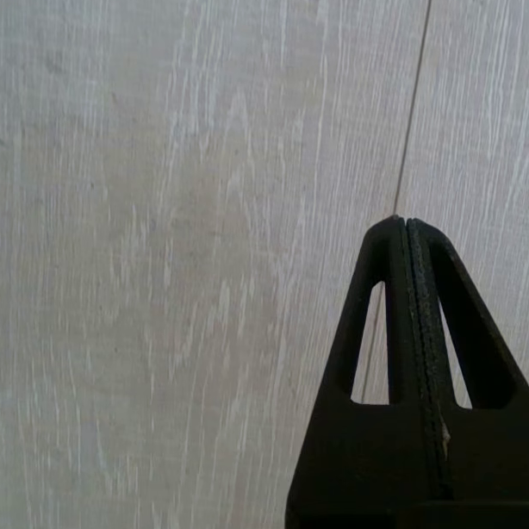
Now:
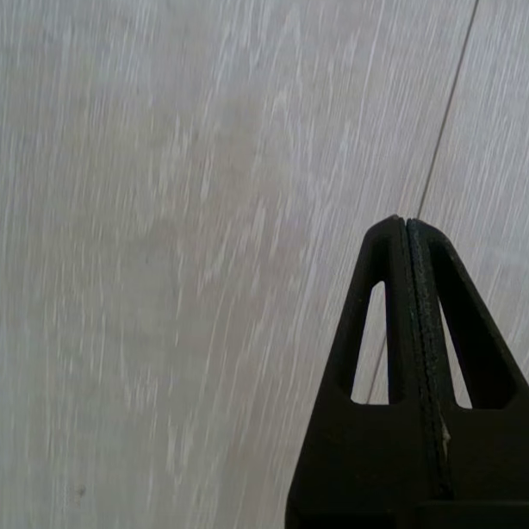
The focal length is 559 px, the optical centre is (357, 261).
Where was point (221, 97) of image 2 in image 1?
[175, 184]
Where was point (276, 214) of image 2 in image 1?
[241, 293]
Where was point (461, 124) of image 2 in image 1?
[416, 188]
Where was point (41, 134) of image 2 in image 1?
[0, 236]
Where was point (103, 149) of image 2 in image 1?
[63, 245]
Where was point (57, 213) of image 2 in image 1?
[22, 311]
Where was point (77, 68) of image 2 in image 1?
[31, 169]
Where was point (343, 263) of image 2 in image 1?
[312, 334]
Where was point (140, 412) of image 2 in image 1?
[122, 500]
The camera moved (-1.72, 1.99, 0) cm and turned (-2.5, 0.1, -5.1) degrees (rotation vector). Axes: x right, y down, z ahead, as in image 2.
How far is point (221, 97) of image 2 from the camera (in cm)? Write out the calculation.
In image 1: (175, 184)
Lens distortion: small
Without the rotation = (175, 184) rotated by (2.5, -0.1, 5.1) degrees = (181, 143)
Parallax in y = 143 - 97 = 46 px
Pixels from centre = 143 - 261 = -118 px
Depth = (focal length * move down - pixels from centre * move ahead) / parallax = (559 * 1.99 - (-118) * 0) / 46 = (1112.41 - 0) / 46 = 1112.41 / 46 = 24.2 cm
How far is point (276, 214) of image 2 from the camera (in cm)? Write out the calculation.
In image 1: (241, 293)
Lens distortion: small
Without the rotation = (241, 293) rotated by (2.5, -0.1, 5.1) degrees = (239, 258)
Parallax in y = 258 - 214 = 44 px
Pixels from centre = 258 - 261 = -3 px
Depth = (focal length * move down - pixels from centre * move ahead) / parallax = (559 * 1.99 - (-3) * 0) / 44 = (1112.41 - 0) / 44 = 1112.41 / 44 = 25.3 cm
